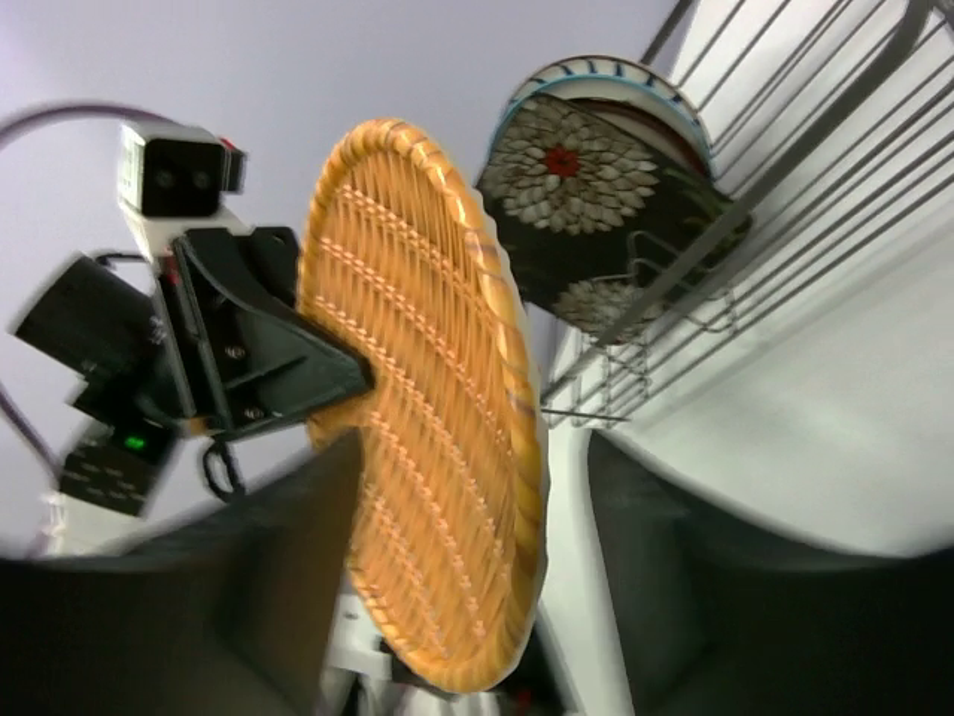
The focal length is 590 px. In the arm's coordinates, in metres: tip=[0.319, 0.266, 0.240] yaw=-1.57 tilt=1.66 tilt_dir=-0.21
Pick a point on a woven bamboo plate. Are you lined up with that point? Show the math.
Woven bamboo plate: pixel (406, 276)
Where the gripper would land, going straight down: (489, 443)
Gap right in the image ≈ 0.002 m
Gap up in the image ≈ 0.063 m
Image right, in the arm's axes = (cos(yaw), sin(yaw)) = (cos(-1.57), sin(-1.57)) = (0.001, -1.000)
Image up, in the arm's axes = (-sin(yaw), cos(yaw)) = (1.000, 0.001)
Move = gap right · image right + gap up · image up = 0.002 · (0.001, -1.000) + 0.063 · (1.000, 0.001) = (0.063, -0.002) m
Goal = tip + move = (0.319, 0.266) + (0.063, -0.002) = (0.382, 0.264) m
Length of the move = √(0.063² + (-0.002)²) = 0.063 m
Lined up (within 0.02 m)? 0.063 ≥ 0.02, so no
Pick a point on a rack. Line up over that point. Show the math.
Rack: pixel (829, 179)
Where the gripper would land, going straight down: (489, 443)
Gap right in the image ≈ 0.067 m
Gap up in the image ≈ 0.277 m
Image right, in the arm's axes = (cos(yaw), sin(yaw)) = (cos(-1.57), sin(-1.57)) = (0.001, -1.000)
Image up, in the arm's axes = (-sin(yaw), cos(yaw)) = (1.000, 0.001)
Move = gap right · image right + gap up · image up = 0.067 · (0.001, -1.000) + 0.277 · (1.000, 0.001) = (0.277, -0.067) m
Goal = tip + move = (0.319, 0.266) + (0.277, -0.067) = (0.596, 0.199) m
Length of the move = √(0.277² + (-0.067)²) = 0.285 m
Already lined up (within 0.02 m)? 0.285 ≥ 0.02, so no
